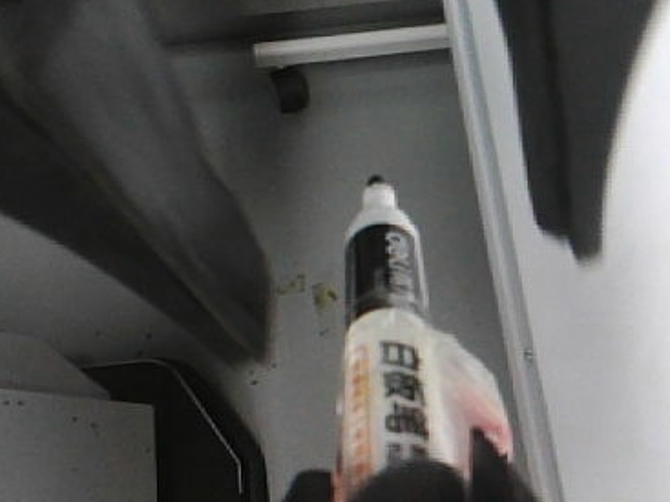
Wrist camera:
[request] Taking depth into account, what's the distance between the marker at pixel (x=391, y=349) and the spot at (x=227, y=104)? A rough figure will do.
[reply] 1.18 meters
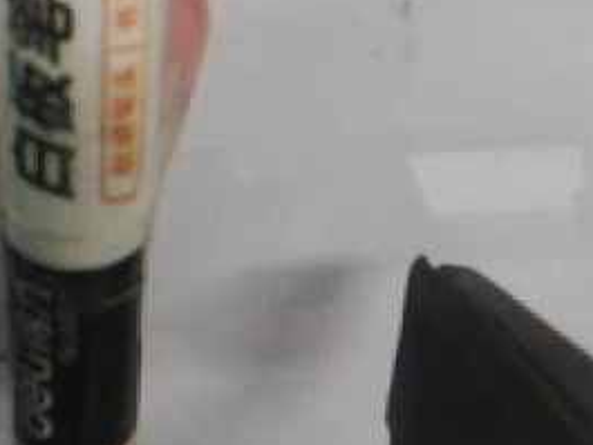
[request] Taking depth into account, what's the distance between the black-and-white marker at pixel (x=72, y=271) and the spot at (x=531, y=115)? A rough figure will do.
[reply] 0.06 meters
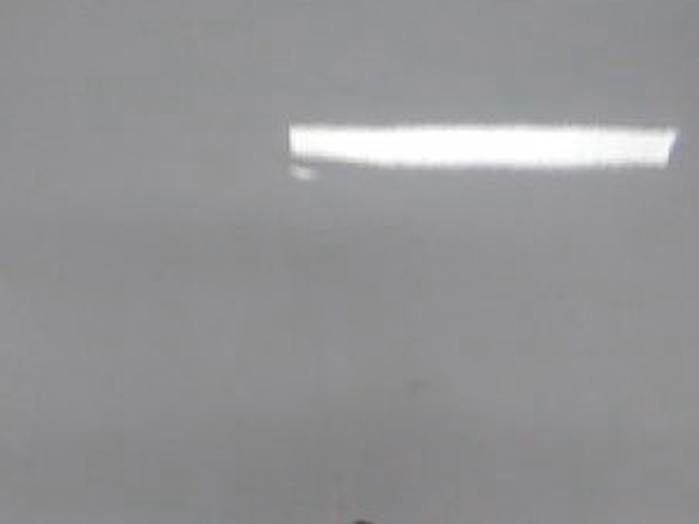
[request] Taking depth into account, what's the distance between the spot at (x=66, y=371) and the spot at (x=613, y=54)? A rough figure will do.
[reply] 0.20 meters
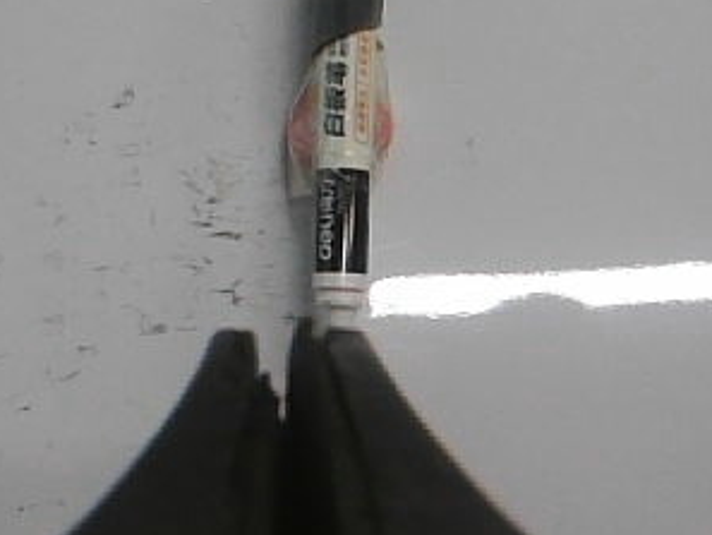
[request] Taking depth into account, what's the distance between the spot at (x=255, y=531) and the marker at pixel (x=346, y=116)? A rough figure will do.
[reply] 0.24 meters
